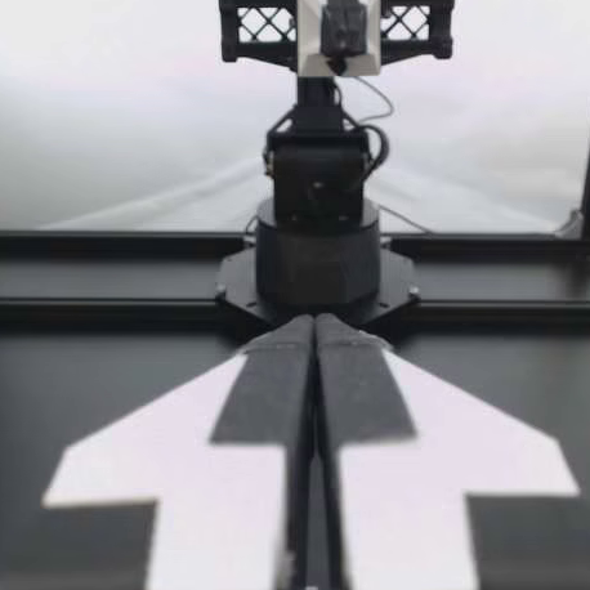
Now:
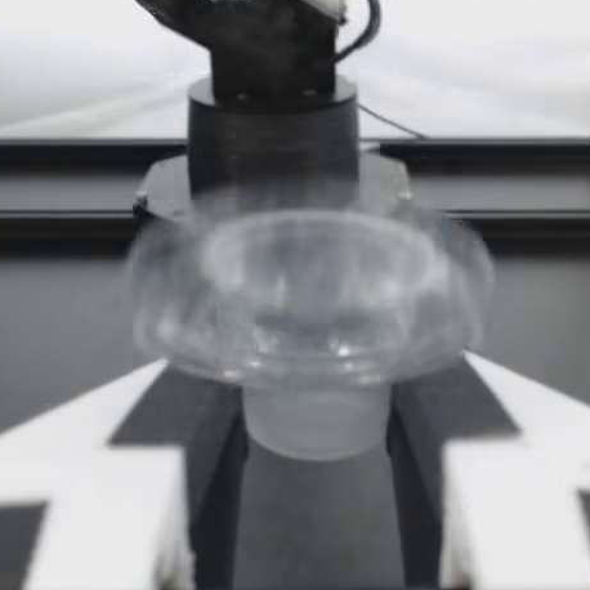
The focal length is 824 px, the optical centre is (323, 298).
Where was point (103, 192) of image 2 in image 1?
[185, 278]
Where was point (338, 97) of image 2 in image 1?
[365, 222]
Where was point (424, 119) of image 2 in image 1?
[424, 209]
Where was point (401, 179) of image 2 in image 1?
[410, 275]
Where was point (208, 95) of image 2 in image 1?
[271, 218]
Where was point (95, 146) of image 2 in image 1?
[173, 238]
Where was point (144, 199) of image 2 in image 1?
[224, 292]
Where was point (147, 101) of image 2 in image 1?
[200, 190]
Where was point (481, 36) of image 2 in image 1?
[469, 145]
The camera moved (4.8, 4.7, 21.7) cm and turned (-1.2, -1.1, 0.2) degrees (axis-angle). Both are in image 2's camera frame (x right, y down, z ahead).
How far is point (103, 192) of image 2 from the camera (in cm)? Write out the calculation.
Match in image 1: (185, 278)
Lens distortion: small
Corrected for the turn = (185, 278) rotated by (1.2, 1.1, -0.2) degrees = (201, 261)
Parallax in x = 201 − 103 = 98 px
Pixels from centre = 201 − 323 = -122 px
Depth = (focal length × move right − pixels from centre × move ahead) / parallax = (824 × 4.8 − (-122) × 21.7) / 98 = (3955.2 − (-2647.4)) / 98 = 6602.6 / 98 = 67.4 cm
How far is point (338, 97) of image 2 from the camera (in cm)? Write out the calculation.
Match in image 1: (365, 222)
Lens distortion: small
Corrected for the turn = (365, 222) rotated by (1.2, 1.1, -0.2) degrees = (381, 204)
Parallax in y = 204 − 97 = 107 px
Pixels from centre = 204 − 298 = -94 px
Depth = (focal length × move down − pixels from centre × move ahead) / parallax = (824 × 4.7 − (-94) × 21.7) / 107 = (3872.8 − (-2039.8)) / 107 = 5912.6 / 107 = 55.3 cm
